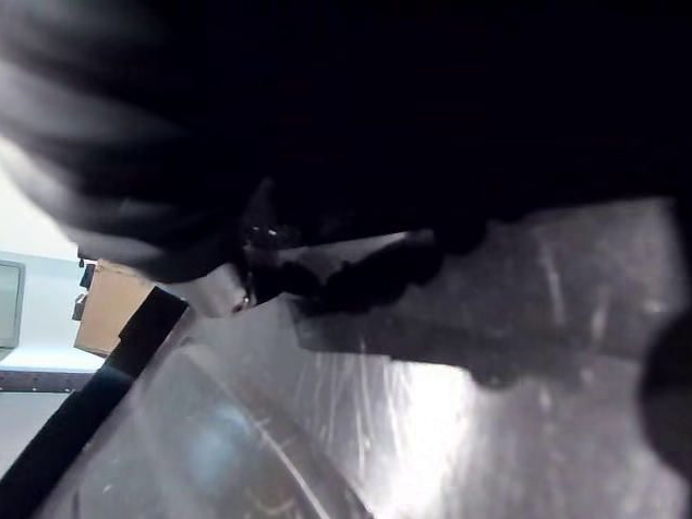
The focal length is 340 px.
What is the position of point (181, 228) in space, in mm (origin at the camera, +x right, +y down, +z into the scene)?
(-34, -6, 71)

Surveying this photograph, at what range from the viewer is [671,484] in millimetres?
55

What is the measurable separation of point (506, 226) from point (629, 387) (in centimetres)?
4.1

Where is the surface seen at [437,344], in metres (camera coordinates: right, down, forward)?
(0.023, 0.022, 0.087)

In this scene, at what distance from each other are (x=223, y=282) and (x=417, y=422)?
0.207 ft

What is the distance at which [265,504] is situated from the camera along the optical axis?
0.11 m

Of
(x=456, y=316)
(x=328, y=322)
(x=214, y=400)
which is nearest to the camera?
(x=456, y=316)

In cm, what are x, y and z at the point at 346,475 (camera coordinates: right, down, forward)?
(0.0, 6.1, 9.4)

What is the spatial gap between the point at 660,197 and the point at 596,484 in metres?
0.06

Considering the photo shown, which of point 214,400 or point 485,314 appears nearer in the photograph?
point 485,314

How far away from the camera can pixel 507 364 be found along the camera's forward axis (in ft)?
0.25

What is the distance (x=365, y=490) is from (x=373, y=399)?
0.075ft

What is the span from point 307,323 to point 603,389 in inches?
3.25

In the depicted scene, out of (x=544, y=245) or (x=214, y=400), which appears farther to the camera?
(x=214, y=400)

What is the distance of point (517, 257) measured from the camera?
8.3cm

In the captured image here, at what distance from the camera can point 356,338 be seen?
104mm

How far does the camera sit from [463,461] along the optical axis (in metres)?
0.07

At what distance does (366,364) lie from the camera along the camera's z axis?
9.9 cm

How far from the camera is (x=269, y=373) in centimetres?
12.9

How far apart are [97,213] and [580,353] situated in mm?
96

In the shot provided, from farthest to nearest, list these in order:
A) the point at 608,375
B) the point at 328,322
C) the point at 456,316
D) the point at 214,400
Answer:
1. the point at 214,400
2. the point at 328,322
3. the point at 456,316
4. the point at 608,375

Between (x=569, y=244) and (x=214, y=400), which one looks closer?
(x=569, y=244)

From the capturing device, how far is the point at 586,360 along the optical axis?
68 mm
